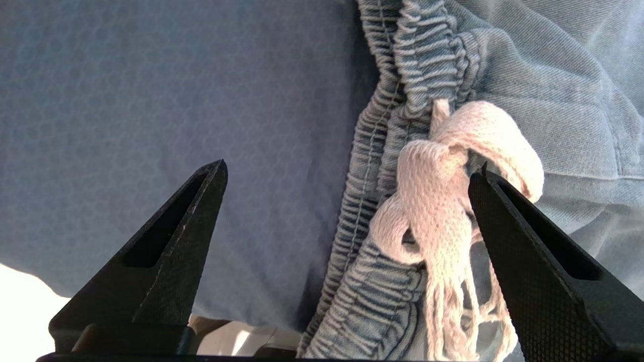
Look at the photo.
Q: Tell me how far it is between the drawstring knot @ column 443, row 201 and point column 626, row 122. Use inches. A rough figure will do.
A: 6
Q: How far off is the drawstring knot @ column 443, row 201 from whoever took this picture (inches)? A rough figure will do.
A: 6
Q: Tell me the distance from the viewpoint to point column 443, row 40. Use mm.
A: 169
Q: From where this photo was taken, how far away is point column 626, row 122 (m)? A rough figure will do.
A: 0.21
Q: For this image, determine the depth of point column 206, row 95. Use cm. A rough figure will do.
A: 17
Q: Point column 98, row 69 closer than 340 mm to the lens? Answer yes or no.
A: Yes
